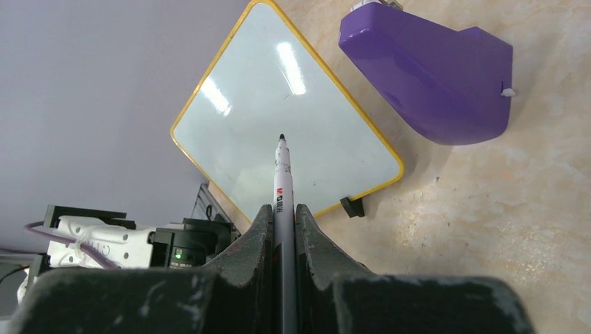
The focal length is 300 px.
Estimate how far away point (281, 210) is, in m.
0.130
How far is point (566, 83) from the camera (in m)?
0.285
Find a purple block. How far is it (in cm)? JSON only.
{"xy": [435, 69], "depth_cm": 25.9}
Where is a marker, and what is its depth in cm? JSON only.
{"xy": [286, 208], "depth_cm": 13.1}
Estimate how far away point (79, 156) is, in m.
0.838
